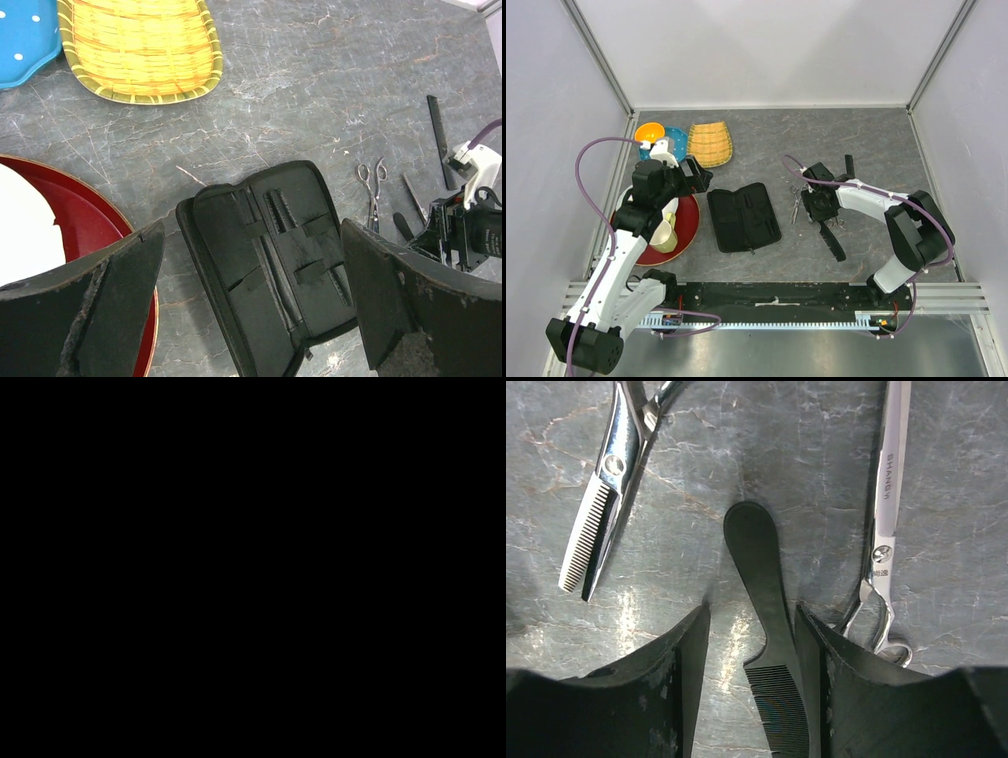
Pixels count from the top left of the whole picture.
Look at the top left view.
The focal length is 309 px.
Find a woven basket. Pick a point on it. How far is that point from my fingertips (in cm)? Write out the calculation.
Where the fingertips would meet: pixel (252, 228), depth ≈ 14.9 cm
Woven basket: pixel (142, 47), depth ≈ 36.3 cm
Ahead = object depth − fingertip depth = 36.3 − 14.9 = 21.4 cm
Right of the fingertips ≈ -13.3 cm
Down from the fingertips ≈ -18.7 cm
Total distance = √(ahead² + right² + down²) = √(21.4² + (-13.3)² + (-18.7)²) = 31.4 cm
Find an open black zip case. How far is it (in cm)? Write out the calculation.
Position in the image: (275, 260)
Edges: (243, 180), (308, 347)
Size in the image = √((308 − 243)² + (347 − 180)²) = 179 px
Physical size ≈ 21.5 cm
Depth = focal length × physical size / size in the image = 309 × 21.5 / 179 = 37.1 cm
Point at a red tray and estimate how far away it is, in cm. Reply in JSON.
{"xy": [95, 228], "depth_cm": 30.6}
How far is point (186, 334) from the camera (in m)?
0.326
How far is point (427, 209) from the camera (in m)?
0.515
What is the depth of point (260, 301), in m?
0.337
